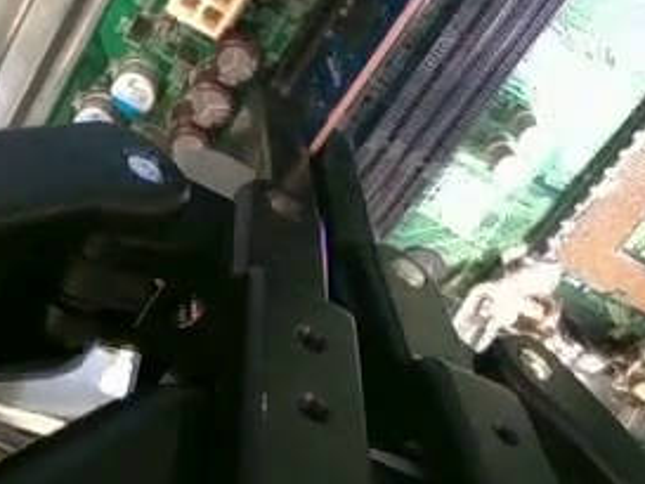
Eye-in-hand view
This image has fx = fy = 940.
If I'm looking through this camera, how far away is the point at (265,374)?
~8.5 cm
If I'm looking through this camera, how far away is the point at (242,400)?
~8.1 cm
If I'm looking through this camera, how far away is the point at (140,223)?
~10.4 cm
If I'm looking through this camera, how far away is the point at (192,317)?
~10.8 cm
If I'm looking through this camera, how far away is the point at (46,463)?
~7.3 cm
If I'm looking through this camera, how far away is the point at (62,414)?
~21.8 cm
